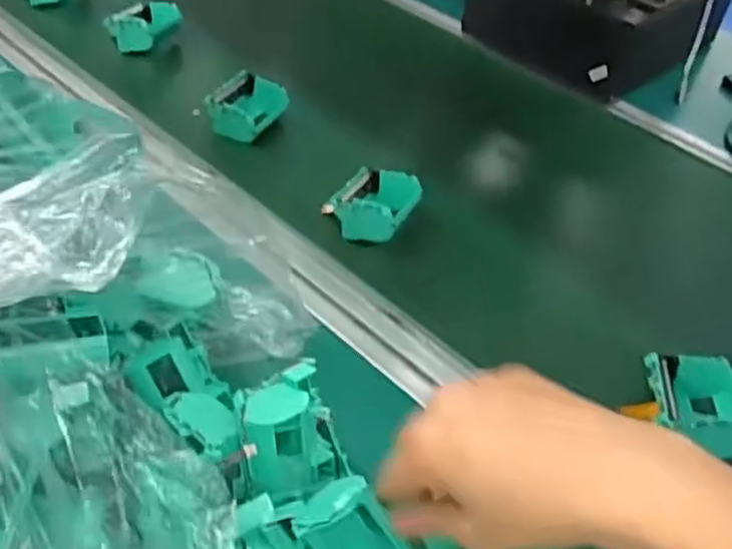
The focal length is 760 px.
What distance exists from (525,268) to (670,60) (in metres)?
0.363

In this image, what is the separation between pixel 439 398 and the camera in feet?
1.146

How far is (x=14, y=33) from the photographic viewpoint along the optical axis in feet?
3.067

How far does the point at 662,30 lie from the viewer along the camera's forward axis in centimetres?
85.6

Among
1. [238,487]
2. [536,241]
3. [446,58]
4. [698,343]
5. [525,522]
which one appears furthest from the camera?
[446,58]

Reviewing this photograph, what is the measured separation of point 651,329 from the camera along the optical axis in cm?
63.8

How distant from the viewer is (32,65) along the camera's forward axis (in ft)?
2.637

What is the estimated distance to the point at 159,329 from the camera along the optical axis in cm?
49.4

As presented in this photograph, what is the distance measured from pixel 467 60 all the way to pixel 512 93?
7.4 centimetres

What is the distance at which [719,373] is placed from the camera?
0.546m

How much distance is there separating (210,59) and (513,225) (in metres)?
0.481

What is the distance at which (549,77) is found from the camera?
90.0cm

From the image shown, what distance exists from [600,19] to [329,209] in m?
0.420

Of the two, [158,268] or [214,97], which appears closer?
[158,268]

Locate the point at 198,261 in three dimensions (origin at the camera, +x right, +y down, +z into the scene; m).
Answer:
(-0.111, -0.008, 0.500)

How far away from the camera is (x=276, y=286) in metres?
0.539

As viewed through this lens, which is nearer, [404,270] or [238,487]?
[238,487]

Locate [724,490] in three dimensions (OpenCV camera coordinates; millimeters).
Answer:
(138, 83, 292)

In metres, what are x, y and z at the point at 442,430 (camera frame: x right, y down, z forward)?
(0.034, 0.069, 0.333)

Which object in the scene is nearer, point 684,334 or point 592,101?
point 684,334

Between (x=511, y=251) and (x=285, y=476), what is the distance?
365 millimetres

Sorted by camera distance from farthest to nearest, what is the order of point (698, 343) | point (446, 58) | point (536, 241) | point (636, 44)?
point (446, 58), point (636, 44), point (536, 241), point (698, 343)

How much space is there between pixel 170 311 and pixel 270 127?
350mm
